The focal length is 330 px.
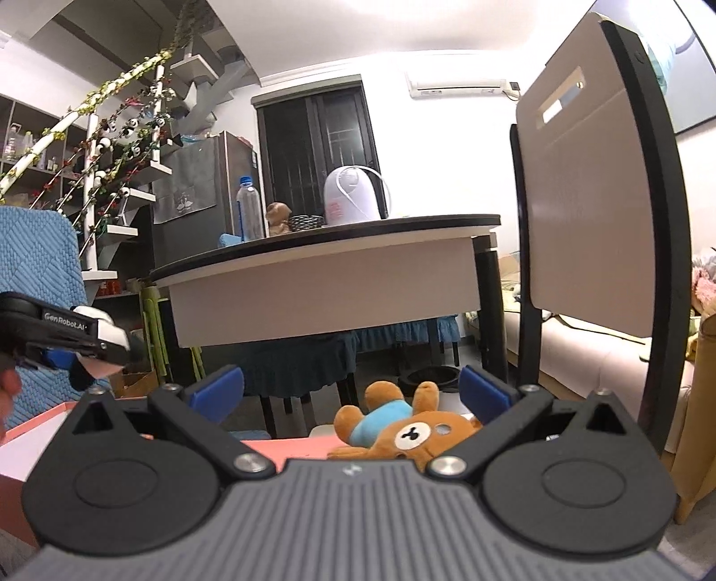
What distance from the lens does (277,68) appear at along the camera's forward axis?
2.303 meters

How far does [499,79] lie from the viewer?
2.205 meters

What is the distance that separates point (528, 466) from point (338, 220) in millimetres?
685

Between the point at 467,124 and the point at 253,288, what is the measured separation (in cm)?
242.7

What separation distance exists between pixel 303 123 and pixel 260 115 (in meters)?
0.396

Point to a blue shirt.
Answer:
(380, 424)

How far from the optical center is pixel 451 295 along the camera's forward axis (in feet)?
2.155

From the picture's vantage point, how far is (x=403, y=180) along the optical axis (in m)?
2.438

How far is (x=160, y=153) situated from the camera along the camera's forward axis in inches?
73.57

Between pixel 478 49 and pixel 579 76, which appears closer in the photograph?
pixel 579 76

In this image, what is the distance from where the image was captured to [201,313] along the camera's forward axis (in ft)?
2.300

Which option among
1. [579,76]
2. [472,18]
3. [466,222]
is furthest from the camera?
[472,18]

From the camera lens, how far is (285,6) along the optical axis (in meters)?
1.549

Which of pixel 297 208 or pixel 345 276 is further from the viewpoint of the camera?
pixel 297 208

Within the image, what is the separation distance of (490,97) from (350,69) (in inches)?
47.60

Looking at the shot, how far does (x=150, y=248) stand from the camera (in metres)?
2.326

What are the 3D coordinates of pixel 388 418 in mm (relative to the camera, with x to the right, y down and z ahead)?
(44, 149, 365)

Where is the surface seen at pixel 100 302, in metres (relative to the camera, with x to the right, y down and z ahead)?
(-1.931, 0.098, 2.053)
